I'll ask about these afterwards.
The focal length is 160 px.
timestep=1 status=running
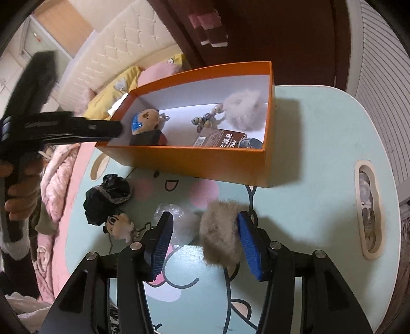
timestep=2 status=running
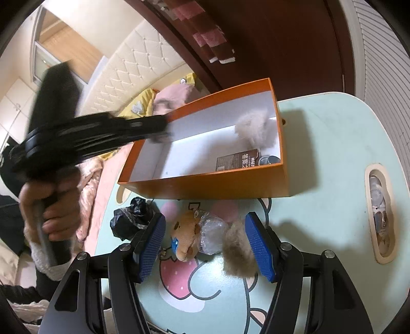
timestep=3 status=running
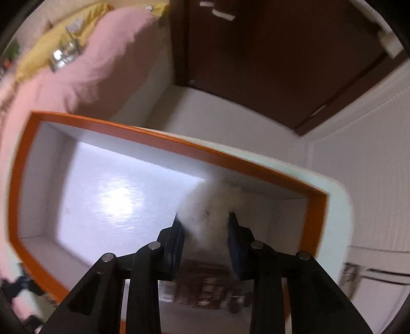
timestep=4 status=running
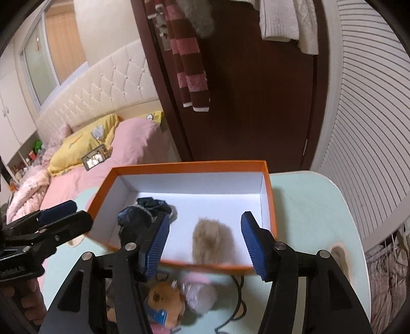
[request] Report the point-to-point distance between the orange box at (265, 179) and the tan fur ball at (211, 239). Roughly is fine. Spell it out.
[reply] Ninety-four millimetres.
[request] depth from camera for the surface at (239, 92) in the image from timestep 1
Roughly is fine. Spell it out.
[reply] One hundred ninety-seven millimetres.
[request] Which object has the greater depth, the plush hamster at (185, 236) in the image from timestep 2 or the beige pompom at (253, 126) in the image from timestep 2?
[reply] The beige pompom.
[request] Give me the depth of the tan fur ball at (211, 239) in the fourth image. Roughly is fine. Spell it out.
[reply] One hundred sixty-five millimetres.
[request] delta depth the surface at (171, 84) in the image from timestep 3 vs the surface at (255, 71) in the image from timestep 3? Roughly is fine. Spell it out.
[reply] Two hundred fifty-one millimetres.
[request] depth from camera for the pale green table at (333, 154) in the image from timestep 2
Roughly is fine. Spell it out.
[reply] One hundred thirty-nine millimetres.
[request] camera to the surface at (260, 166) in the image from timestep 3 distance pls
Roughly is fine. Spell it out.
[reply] Eighty-two millimetres.
